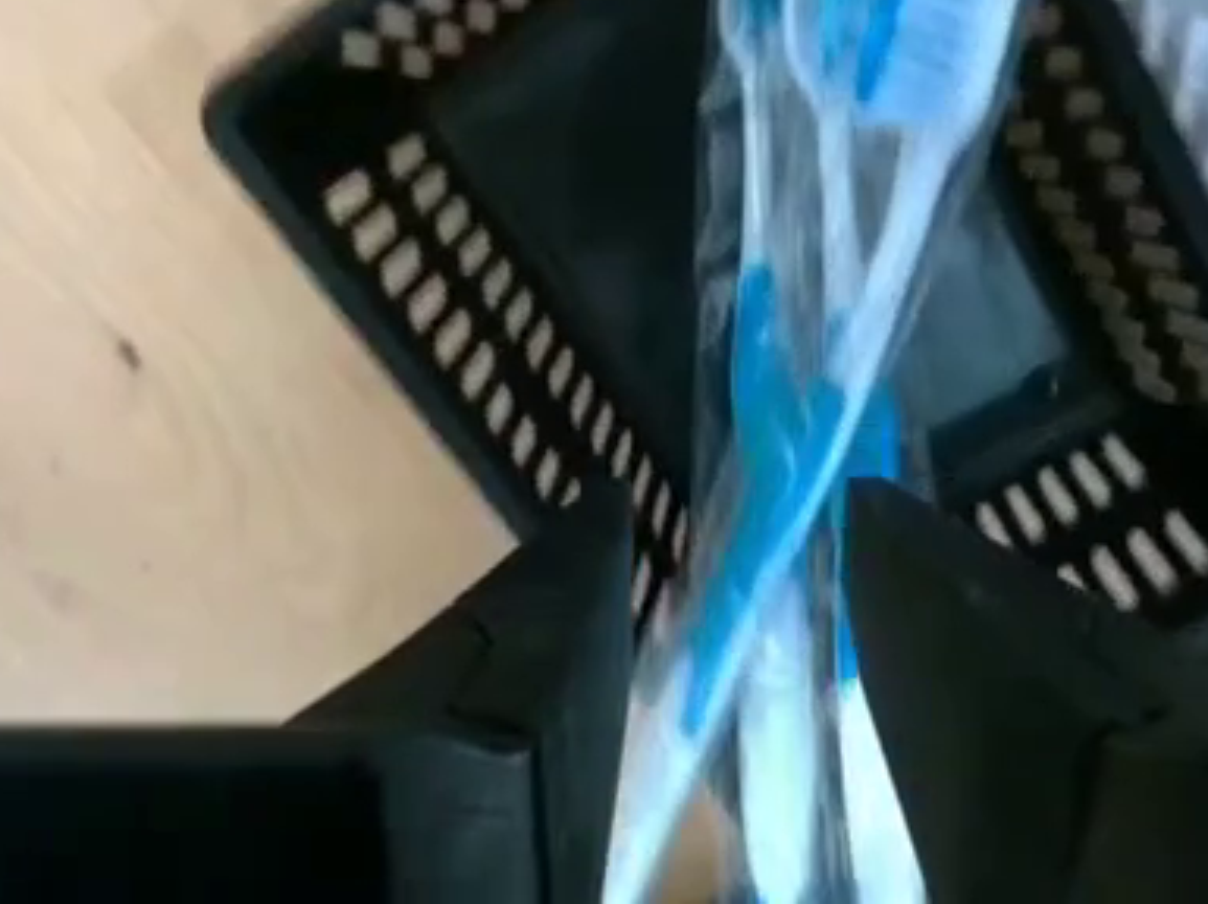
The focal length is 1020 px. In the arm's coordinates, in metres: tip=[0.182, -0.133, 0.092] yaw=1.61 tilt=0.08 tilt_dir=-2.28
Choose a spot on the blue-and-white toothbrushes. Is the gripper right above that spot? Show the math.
Blue-and-white toothbrushes: at (795, 312)
Where the gripper would land: (719, 330)
Offset right in the image ~ 0.011 m
Offset up in the image ~ 0.008 m
Image right, in the arm's axes = (cos(yaw), sin(yaw)) = (cos(1.61), sin(1.61)) = (-0.039, 0.999)
Image up, in the arm's axes = (-sin(yaw), cos(yaw)) = (-0.999, -0.039)
Move = offset right * image right + offset up * image up = 0.011 * (-0.039, 0.999) + 0.008 * (-0.999, -0.039) = (-0.008, 0.011) m
Goal = tip + move = (0.182, -0.133) + (-0.008, 0.011) = (0.174, -0.122) m
Distance to move = sqrt((-0.008)**2 + 0.011**2) = 0.014 m
Lined up (within 0.02 m)? 0.014 < 0.02, so yes
